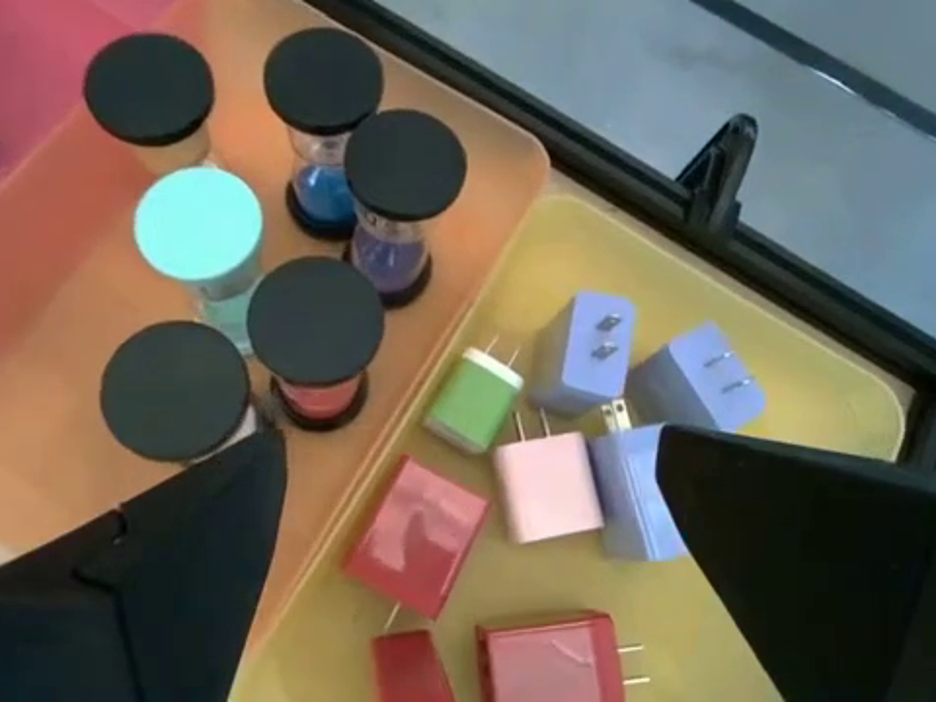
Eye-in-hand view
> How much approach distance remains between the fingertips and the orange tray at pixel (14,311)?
18.3 cm
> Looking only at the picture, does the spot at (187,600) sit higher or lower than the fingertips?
lower
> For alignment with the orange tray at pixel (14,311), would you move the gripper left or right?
left
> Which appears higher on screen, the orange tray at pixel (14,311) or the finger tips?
the orange tray at pixel (14,311)
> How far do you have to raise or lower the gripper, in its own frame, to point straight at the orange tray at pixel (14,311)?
down 3.0 cm
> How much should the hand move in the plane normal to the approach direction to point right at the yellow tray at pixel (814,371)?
right 16.9 cm, then down 5.5 cm
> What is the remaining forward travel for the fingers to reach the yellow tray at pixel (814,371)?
17.1 cm
